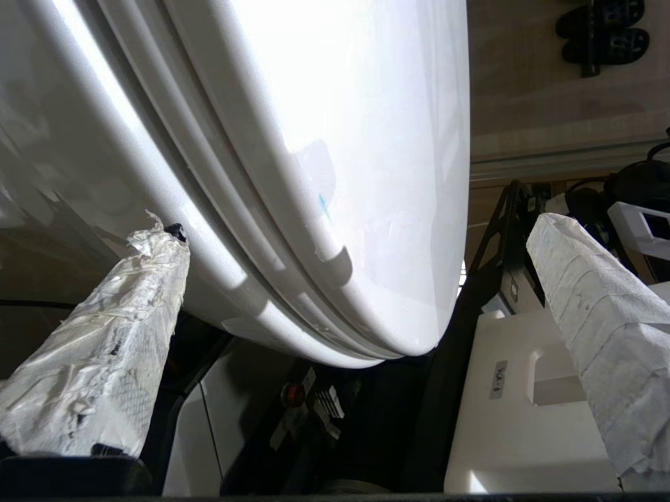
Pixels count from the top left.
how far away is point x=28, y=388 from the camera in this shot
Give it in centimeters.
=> About 7.2 centimetres
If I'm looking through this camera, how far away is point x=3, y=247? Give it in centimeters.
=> About 45.2 centimetres
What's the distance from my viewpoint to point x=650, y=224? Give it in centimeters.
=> About 55.9 centimetres
